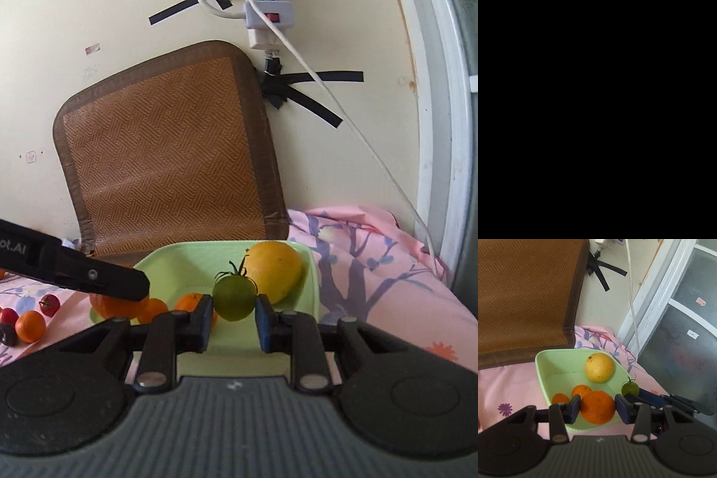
1. Has the yellow fruit located at (599,367) got more than 53cm of space between it and the camera? Yes or no?
No
2. Which of the green tomato located at (630,389) and pixel (607,368) is the camera farther from?
Pixel (607,368)
3. Which of these is closer to the viewer: pixel (494,444) or pixel (619,304)?
Pixel (494,444)
4. Please determine whether pixel (502,370) is closer to the camera than pixel (684,316). Yes or no?
Yes
5. Is the distance from the camera to pixel (600,473) greater than the distance to pixel (526,397)? Yes or no?
No
6. How far apart are pixel (684,316) and the green tomato located at (630,389) in real space, point to point? (in centimeters)
36.6cm
